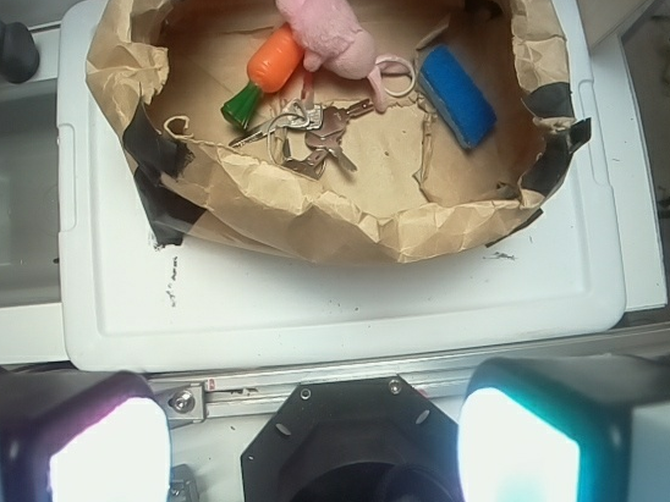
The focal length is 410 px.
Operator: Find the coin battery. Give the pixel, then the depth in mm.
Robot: There isn't a coin battery in this view.
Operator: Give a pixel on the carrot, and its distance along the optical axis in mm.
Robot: [267, 65], 275 mm
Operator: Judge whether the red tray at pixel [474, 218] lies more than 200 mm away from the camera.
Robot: I'd need a view that shows the red tray, and this one doesn't.
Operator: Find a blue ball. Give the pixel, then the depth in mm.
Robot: I don't see the blue ball anywhere in the frame.
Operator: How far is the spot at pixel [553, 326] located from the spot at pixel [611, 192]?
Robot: Approx. 112 mm.
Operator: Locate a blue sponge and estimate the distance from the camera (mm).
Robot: [459, 94], 282 mm
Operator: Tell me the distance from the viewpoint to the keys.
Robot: Approx. 298 mm.
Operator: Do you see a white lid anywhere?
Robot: Yes.
